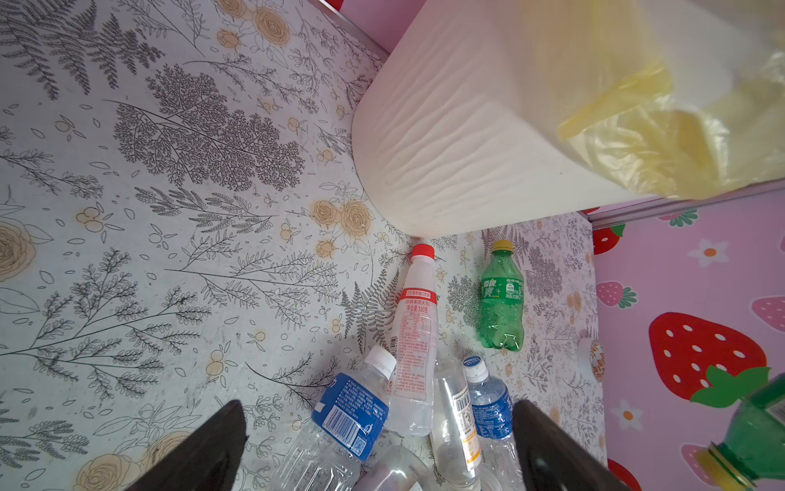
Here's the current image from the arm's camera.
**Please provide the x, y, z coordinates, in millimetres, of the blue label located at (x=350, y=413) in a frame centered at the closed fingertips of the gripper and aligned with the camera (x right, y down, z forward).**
(-27, 78, 151)

